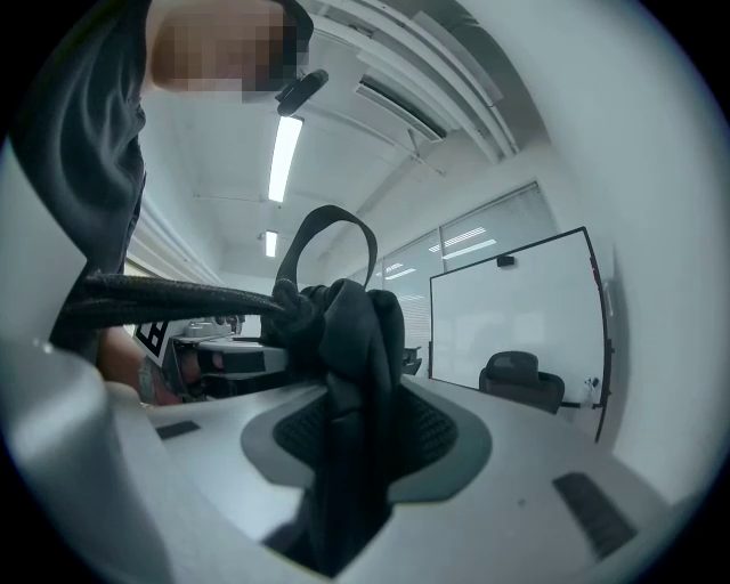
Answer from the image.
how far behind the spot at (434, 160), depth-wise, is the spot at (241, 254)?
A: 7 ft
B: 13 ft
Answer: A
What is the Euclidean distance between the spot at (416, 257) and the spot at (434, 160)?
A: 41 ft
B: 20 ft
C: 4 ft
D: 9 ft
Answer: C
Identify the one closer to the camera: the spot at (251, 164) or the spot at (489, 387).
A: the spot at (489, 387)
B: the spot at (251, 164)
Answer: A
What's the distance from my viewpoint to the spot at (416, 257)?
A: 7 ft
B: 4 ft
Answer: A
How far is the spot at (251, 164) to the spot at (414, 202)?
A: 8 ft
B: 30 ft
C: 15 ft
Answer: A
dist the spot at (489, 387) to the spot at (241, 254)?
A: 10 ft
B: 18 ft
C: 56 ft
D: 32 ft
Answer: B
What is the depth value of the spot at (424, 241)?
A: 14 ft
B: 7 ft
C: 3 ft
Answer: B
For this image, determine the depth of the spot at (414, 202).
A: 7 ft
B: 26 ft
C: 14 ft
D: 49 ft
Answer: A
